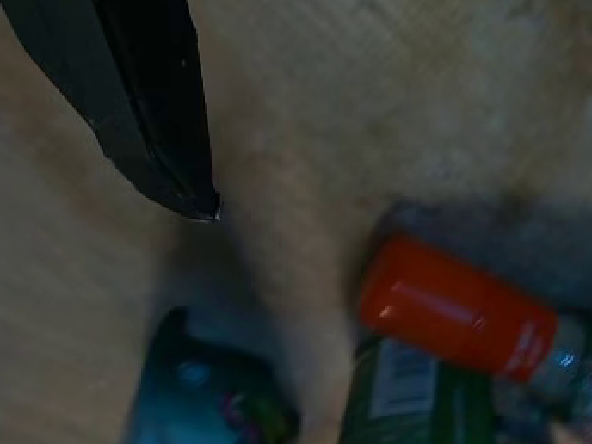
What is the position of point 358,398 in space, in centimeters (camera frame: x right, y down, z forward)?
(2.0, 5.5, 20.9)

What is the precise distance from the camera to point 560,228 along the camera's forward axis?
0.600 ft

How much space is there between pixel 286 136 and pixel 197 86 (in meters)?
0.061

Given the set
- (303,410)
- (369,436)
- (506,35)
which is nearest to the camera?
(506,35)

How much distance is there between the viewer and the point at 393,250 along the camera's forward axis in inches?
7.18

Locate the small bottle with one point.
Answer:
[498, 320]

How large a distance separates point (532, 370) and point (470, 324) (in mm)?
24

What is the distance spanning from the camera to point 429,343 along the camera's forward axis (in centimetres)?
18.1

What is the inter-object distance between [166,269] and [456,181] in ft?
0.312

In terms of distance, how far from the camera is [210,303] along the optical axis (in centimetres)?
22.6

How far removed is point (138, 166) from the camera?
0.305 feet

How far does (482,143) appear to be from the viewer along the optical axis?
16.8 centimetres

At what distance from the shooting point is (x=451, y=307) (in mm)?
177

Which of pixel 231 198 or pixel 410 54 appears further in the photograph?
pixel 231 198

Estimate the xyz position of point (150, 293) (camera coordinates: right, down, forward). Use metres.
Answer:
(-0.047, 0.024, 0.226)

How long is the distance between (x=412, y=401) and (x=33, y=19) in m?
0.152

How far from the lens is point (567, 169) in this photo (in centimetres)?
17.0

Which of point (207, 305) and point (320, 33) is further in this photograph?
point (207, 305)
